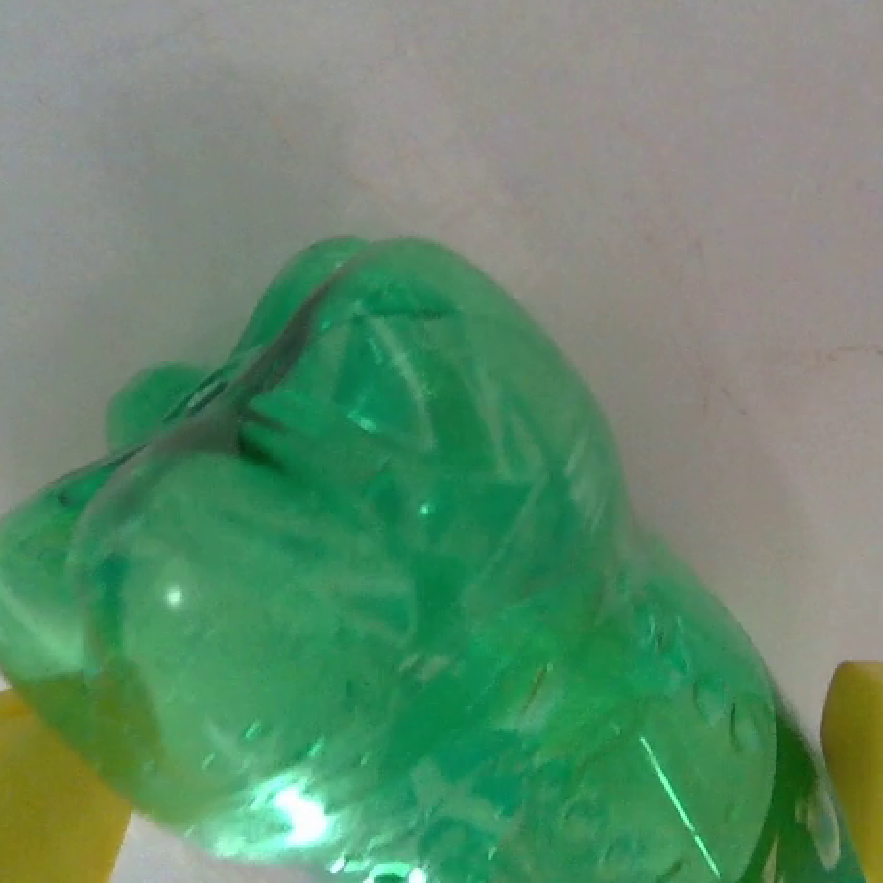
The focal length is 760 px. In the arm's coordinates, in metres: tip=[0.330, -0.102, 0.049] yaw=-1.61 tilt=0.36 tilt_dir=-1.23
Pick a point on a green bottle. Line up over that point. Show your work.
Green bottle: pixel (356, 615)
Spot straight below the gripper: (482, 702)
Error right in the picture ~ -0.016 m
Error up in the picture ~ 0.023 m
Picture right, in the arm's axes = (cos(yaw), sin(yaw)) = (cos(-1.61), sin(-1.61)) = (-0.039, -0.999)
Picture up, in the arm's axes = (-sin(yaw), cos(yaw)) = (0.999, -0.039)
Move = error right * picture right + error up * picture up = -0.016 * (-0.039, -0.999) + 0.023 * (0.999, -0.039) = (0.024, 0.015) m
Goal = tip + move = (0.330, -0.102) + (0.024, 0.015) = (0.354, -0.087) m
Length of the move = sqrt(0.024**2 + 0.015**2) = 0.028 m
Lined up before the move (within 0.02 m)? 0.028 >= 0.02, so no
